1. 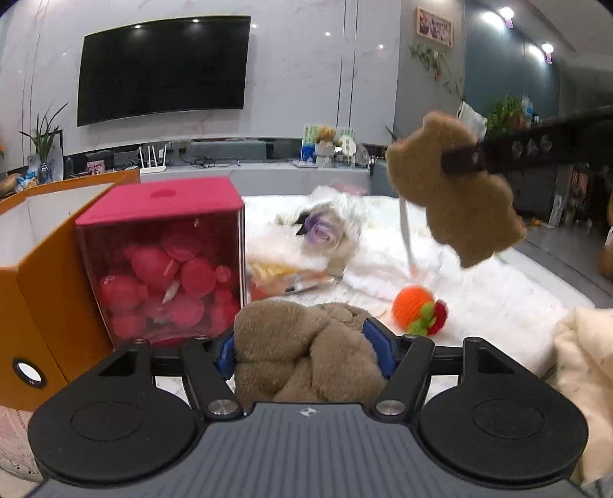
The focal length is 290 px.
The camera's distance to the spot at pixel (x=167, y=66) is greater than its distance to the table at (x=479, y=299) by 1.044 m.
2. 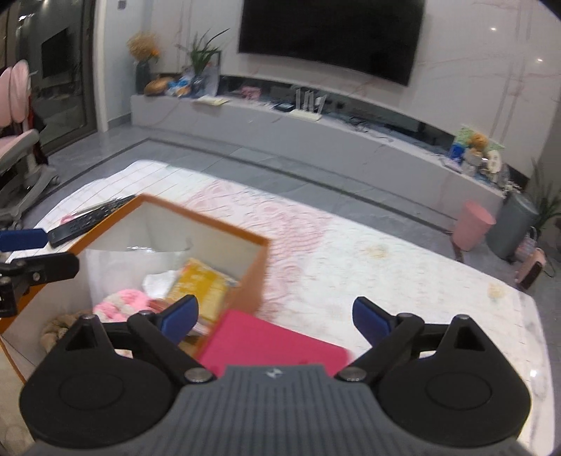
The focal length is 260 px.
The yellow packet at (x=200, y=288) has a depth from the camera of 0.291 m.
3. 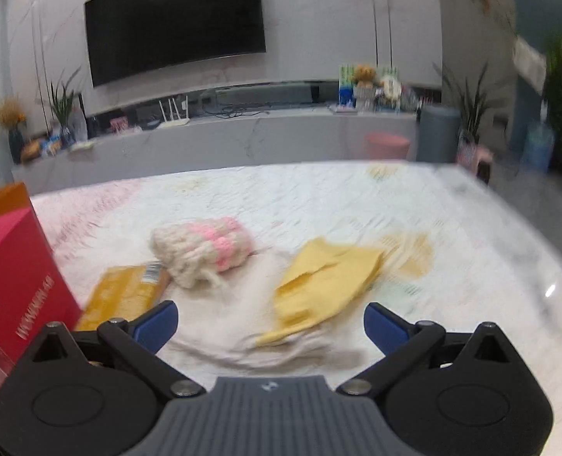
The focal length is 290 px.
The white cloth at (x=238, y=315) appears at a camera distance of 0.212 m.
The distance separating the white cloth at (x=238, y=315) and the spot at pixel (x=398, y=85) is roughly 1.788 m.
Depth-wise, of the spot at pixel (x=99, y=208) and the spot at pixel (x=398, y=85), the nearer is the spot at pixel (x=99, y=208).
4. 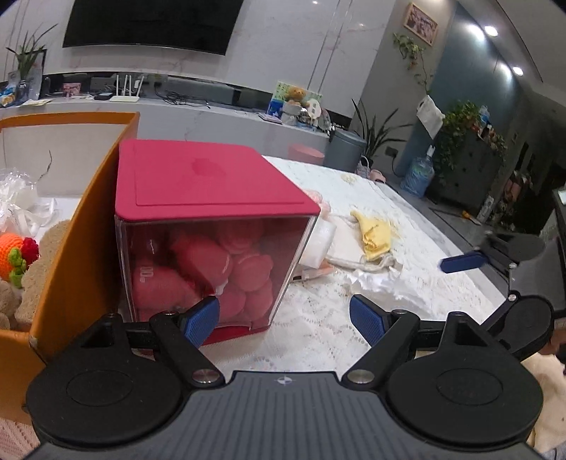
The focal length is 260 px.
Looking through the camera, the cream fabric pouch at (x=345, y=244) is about 0.350 m away.
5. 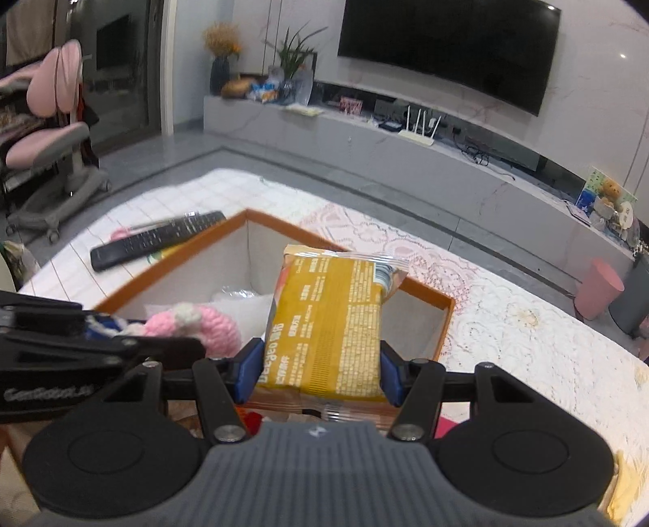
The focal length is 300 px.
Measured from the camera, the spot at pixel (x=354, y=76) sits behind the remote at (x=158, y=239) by 1.207 m.
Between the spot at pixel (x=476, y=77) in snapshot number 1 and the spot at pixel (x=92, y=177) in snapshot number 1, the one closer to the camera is the spot at pixel (x=92, y=177) in snapshot number 1.
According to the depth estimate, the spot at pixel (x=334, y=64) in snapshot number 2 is 1.366 m from the camera.
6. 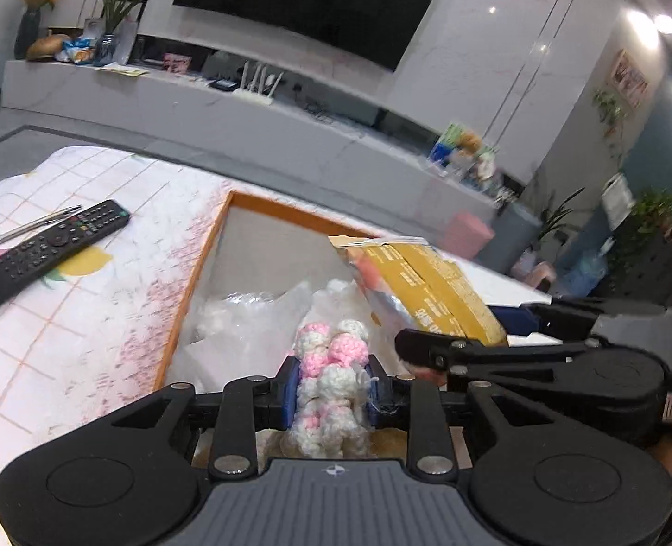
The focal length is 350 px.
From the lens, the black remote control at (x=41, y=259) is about 0.231 m away.
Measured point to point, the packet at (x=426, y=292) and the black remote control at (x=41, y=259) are 0.321 m apart.
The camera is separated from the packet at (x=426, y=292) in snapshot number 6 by 0.185 m.
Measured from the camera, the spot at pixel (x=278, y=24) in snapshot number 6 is 1.318 m away.
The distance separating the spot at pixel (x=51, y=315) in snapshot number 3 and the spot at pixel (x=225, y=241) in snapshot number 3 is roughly 0.164 m.
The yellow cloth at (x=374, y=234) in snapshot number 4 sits 0.361 m from the camera.
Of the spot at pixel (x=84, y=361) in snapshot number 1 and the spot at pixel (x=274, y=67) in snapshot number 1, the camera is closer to the spot at pixel (x=84, y=361) in snapshot number 1.
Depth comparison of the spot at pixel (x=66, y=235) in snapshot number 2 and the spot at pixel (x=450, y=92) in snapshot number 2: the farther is the spot at pixel (x=450, y=92) in snapshot number 2.
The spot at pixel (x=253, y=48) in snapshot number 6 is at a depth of 1.458 m.
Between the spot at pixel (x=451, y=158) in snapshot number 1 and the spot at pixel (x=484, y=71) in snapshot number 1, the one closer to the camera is the spot at pixel (x=451, y=158) in snapshot number 1.
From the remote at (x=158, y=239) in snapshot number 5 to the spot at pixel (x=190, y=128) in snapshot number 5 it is 2.261 m.
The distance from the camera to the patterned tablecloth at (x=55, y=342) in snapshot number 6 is 0.199 m.
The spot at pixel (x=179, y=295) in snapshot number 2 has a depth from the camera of 0.261 m.
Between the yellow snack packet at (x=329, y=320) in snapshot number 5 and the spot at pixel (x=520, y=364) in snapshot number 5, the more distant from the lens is the spot at pixel (x=520, y=364) in snapshot number 5.
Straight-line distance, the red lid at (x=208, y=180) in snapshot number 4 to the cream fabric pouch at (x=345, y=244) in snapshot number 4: 0.236 m.
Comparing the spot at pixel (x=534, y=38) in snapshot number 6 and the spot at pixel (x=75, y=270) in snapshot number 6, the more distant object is the spot at pixel (x=534, y=38) in snapshot number 6.
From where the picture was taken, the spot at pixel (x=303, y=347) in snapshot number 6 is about 0.140 m away.
